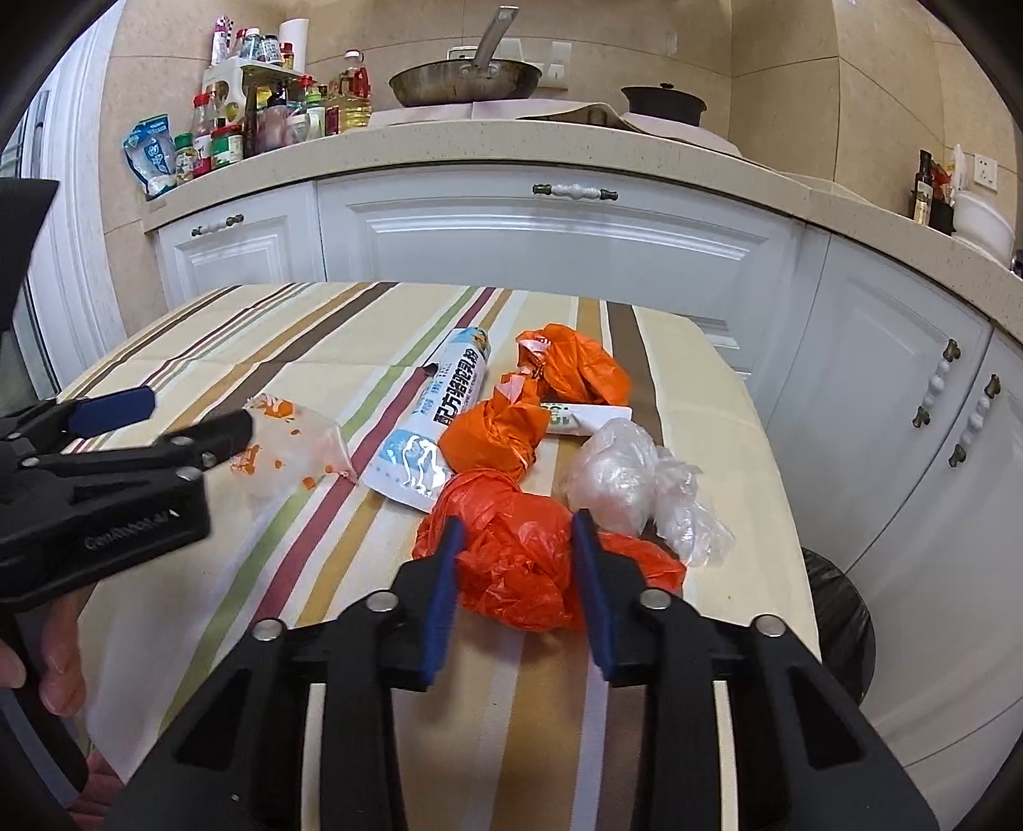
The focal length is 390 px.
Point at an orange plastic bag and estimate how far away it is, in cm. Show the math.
Position in the image: (573, 365)
Opposite edges: (553, 393), (596, 342)
Apparent size = √((596 - 553)² + (393 - 342)²) = 67 px
Real size ≈ 3.8 cm
Depth = focal length × real size / apparent size = 390 × 3.8 / 67 = 22.1 cm
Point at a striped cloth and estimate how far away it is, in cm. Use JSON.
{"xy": [520, 737], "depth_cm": 9.8}
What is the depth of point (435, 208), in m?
0.499
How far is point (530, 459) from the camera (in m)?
0.184
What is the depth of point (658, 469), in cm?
15.7
